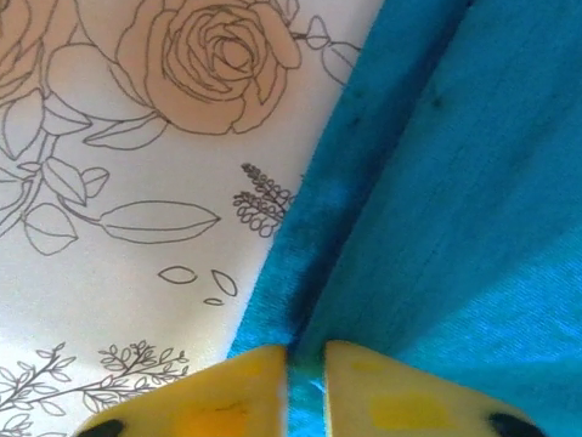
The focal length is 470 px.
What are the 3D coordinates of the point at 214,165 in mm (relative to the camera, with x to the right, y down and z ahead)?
(-13, -9, 81)

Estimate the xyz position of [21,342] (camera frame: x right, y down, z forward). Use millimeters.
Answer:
(-51, 24, 91)

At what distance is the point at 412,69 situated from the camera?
76 mm

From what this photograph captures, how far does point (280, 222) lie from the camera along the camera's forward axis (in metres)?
0.086

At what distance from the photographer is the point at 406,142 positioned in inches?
3.16

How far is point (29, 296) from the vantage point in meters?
0.088

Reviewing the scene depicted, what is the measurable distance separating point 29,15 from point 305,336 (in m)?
0.072

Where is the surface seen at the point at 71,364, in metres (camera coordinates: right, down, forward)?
(-0.043, 0.029, 0.094)

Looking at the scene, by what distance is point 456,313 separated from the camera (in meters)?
0.093

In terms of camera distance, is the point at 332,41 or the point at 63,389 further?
the point at 63,389

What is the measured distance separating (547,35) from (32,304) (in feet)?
0.335

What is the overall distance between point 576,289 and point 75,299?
0.314ft

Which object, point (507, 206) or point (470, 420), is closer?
point (470, 420)

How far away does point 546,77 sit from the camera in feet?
0.253

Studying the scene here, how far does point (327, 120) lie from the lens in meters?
0.080

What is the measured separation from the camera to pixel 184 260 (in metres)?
0.087

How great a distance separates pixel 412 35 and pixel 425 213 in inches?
1.20

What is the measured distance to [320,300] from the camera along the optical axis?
8.9cm

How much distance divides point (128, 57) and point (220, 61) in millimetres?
14

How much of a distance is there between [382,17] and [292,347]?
0.205 feet

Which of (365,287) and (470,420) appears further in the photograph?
(365,287)
